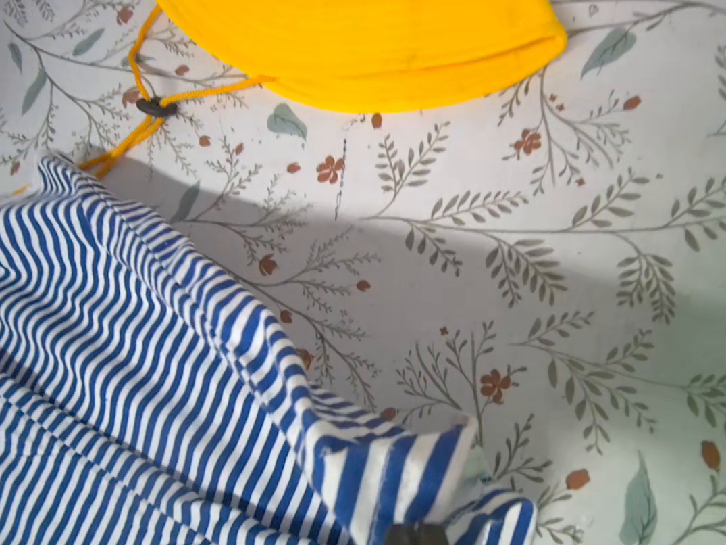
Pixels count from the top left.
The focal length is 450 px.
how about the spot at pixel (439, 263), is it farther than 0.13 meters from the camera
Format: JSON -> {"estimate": true}
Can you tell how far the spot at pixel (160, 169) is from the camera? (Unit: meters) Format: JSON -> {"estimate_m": 0.309}
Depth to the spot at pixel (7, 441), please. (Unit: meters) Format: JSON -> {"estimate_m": 0.275}
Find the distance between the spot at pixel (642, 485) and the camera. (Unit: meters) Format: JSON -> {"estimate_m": 0.162}
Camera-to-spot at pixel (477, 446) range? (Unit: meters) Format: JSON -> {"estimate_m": 0.189}
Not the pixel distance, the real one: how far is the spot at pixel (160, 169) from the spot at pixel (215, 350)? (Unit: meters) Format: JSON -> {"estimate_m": 0.130}
